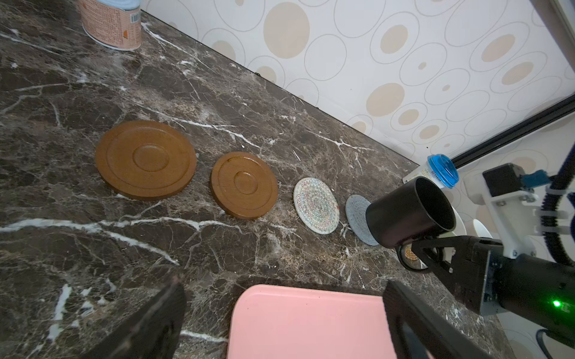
Of the two upright gridlines in a rule-of-thirds overlay, which one, left or right, is closer to the black cup?
1. right
2. left
1. right
To reach the black cup from the image centre, should the gripper move away from or towards the image's right edge?
1. towards
2. away from
1. towards
